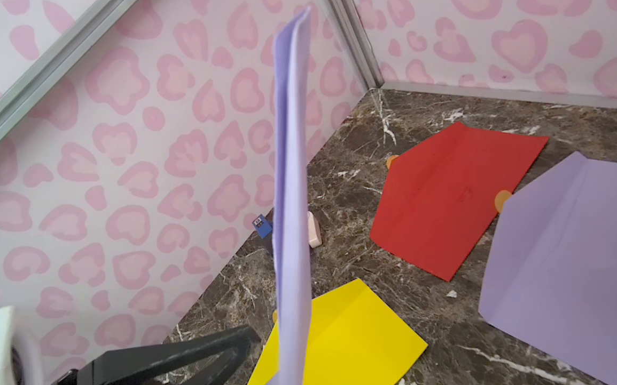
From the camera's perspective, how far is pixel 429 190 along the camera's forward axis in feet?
1.74

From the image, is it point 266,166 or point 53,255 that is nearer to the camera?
point 53,255

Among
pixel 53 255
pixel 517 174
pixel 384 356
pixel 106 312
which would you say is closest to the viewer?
pixel 384 356

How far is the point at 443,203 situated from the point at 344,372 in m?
0.25

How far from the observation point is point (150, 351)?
0.17 meters

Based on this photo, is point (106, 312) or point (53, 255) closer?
point (53, 255)

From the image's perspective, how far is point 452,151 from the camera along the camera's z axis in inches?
21.76

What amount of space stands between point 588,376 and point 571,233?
0.14 m

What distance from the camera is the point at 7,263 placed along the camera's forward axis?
19.31 inches

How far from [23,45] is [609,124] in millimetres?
728

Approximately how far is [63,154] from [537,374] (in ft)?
2.07

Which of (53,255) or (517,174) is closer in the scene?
(517,174)

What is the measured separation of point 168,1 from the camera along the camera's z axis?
0.54 meters

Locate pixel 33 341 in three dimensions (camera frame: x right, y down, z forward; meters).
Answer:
(-0.098, 0.049, 0.114)

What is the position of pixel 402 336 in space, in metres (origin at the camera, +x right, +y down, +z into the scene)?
(0.108, 0.158, 0.416)

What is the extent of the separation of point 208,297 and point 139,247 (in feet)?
0.49

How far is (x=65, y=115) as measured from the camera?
0.49 metres

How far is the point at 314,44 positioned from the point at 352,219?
13.22 inches

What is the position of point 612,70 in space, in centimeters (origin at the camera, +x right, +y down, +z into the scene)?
(36.9, -13.5, 49.0)

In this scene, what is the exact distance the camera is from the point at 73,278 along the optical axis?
21.66 inches

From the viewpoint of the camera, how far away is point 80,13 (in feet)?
1.57

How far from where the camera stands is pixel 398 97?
70.9 centimetres

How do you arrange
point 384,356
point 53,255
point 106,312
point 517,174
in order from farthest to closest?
point 106,312 → point 53,255 → point 517,174 → point 384,356
